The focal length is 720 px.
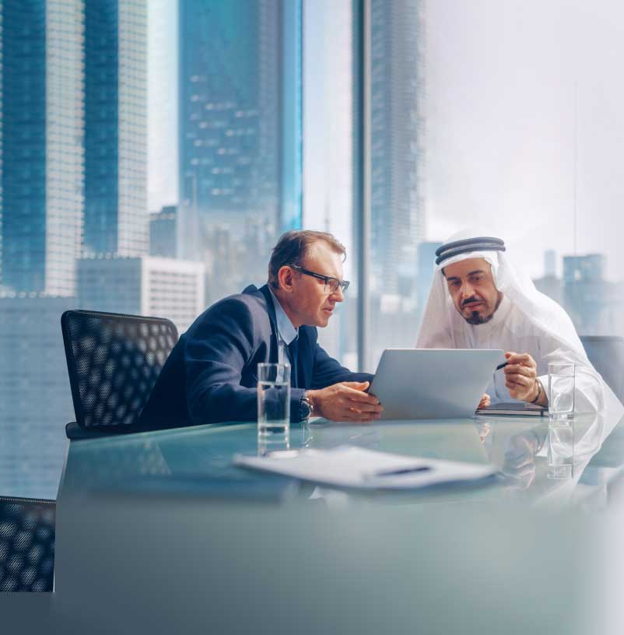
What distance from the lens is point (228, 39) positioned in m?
4.14

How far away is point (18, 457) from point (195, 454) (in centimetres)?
331

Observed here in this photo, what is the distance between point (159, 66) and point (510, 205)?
2.14 m

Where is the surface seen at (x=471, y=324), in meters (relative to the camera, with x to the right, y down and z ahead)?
(0.60, 0.02, 2.70)

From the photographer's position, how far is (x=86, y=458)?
43.5 inches

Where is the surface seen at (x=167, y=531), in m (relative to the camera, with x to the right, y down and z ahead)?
(-0.17, 0.25, 0.82)

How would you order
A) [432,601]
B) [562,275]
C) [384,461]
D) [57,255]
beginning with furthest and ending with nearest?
1. [57,255]
2. [562,275]
3. [384,461]
4. [432,601]

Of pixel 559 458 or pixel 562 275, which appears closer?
pixel 559 458

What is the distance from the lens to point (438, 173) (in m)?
3.74

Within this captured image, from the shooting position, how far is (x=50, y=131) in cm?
407

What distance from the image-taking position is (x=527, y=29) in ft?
11.4

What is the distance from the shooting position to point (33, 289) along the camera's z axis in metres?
4.04

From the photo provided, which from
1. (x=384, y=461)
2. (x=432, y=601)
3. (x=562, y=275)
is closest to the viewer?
(x=432, y=601)

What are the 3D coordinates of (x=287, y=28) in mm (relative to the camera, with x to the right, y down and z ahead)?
(-141, -1661, 4113)

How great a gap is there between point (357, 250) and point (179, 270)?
1.04 m

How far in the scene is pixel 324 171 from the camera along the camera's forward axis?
13.1 feet

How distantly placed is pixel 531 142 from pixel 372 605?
3064 millimetres

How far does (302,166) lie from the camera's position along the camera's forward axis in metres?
4.08

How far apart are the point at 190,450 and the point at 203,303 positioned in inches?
116

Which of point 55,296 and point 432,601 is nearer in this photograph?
point 432,601

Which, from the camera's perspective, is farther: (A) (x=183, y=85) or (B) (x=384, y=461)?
(A) (x=183, y=85)

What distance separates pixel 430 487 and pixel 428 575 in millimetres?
116

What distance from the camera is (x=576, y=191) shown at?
3.37m
